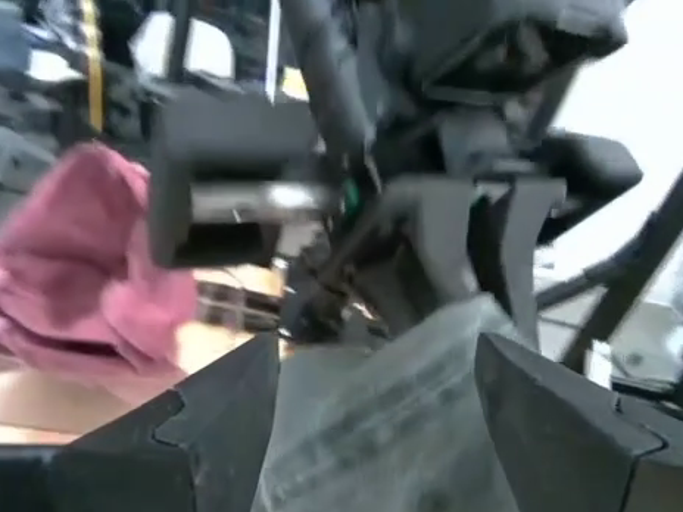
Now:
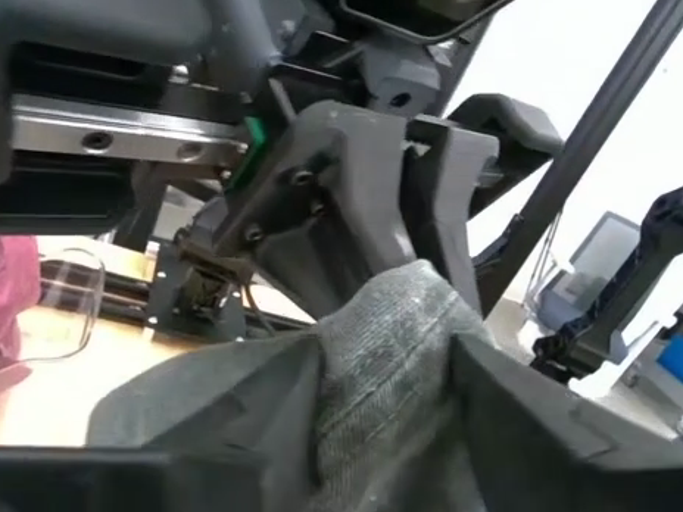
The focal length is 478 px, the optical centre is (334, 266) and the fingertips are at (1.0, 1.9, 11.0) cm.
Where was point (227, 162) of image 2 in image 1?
[331, 212]
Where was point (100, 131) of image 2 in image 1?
[245, 204]
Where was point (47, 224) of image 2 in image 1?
[207, 261]
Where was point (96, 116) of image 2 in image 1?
[243, 193]
